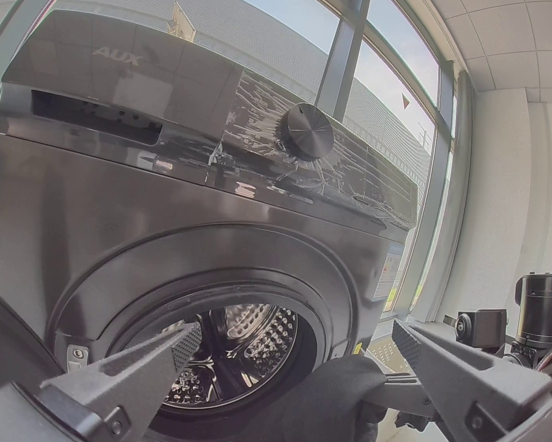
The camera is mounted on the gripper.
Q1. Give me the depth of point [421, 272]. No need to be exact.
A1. 175cm

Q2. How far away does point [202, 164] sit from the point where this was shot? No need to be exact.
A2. 16cm

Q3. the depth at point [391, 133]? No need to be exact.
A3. 131cm

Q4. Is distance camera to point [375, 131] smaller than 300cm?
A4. Yep

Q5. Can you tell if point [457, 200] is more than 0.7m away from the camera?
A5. Yep

